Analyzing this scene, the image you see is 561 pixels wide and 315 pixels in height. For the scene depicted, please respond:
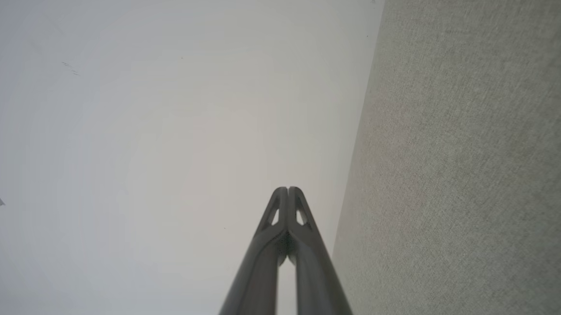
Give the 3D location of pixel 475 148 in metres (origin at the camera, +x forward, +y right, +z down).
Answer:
(0.148, 0.125, -0.006)

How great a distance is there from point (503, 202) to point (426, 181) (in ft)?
0.22

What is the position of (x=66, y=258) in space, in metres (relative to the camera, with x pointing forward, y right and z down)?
(0.714, -0.645, 0.304)

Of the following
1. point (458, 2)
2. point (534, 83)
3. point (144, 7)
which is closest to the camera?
point (534, 83)

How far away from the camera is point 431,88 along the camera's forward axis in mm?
189

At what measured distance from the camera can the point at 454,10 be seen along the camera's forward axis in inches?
6.33

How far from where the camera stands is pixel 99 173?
634 mm

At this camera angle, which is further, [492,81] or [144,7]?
[144,7]

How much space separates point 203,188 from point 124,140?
0.23 m

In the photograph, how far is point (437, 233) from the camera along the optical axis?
184mm

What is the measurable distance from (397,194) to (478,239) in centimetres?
9.7

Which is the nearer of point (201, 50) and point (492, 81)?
point (492, 81)

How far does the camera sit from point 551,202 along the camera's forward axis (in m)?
0.10

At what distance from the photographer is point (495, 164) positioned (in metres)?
0.13

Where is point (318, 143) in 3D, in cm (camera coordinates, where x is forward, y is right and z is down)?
(63.4, 10.2, -3.8)

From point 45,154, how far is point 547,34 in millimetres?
866

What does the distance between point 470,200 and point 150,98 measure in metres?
0.61

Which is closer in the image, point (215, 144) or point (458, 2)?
point (458, 2)

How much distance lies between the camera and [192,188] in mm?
669

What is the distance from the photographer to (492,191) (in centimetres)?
13.7

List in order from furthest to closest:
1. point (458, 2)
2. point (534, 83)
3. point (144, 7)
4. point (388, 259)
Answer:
1. point (144, 7)
2. point (388, 259)
3. point (458, 2)
4. point (534, 83)

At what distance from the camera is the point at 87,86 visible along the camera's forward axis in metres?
0.54

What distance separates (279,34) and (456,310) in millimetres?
530
